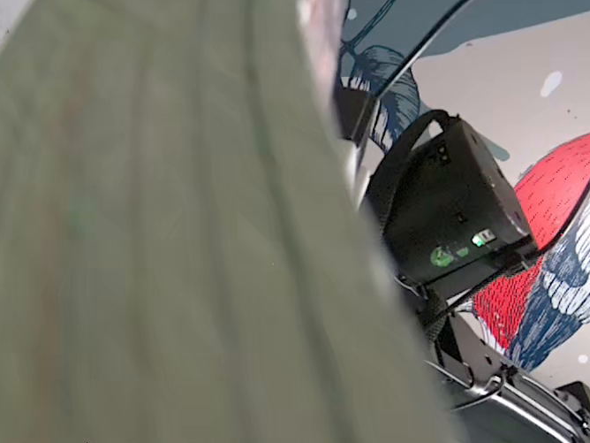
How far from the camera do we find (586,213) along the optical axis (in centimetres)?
78.7

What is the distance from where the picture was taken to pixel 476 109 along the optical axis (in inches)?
29.75

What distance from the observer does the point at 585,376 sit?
0.845 m

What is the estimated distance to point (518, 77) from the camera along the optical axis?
0.749 m

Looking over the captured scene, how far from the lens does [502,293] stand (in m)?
0.807

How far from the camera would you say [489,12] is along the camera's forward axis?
73.5 centimetres

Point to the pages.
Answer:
(122, 431)

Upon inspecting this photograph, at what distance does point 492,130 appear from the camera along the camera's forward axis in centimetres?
76.2

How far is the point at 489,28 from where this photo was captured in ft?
2.422
